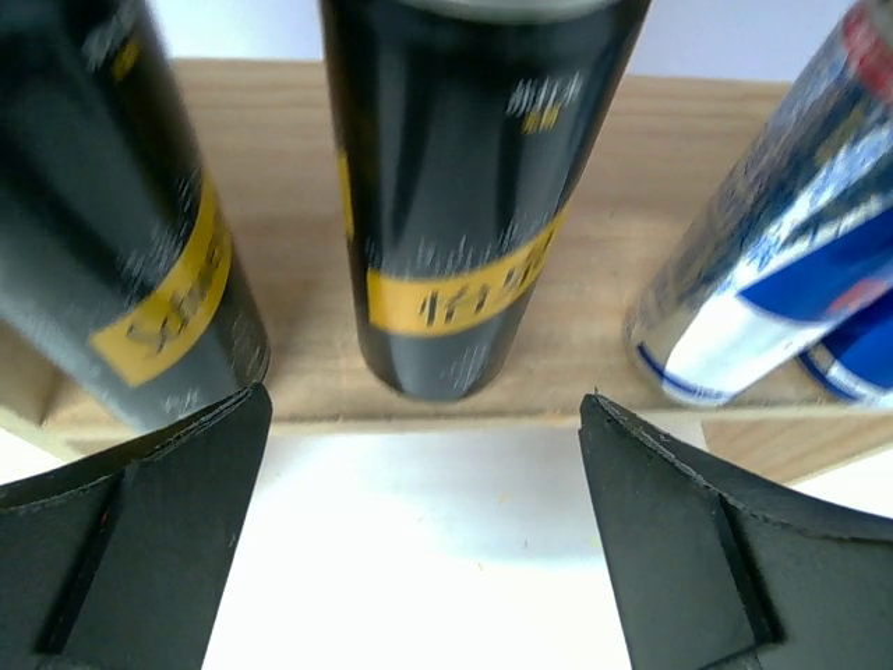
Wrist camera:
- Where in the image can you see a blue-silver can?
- (782, 278)
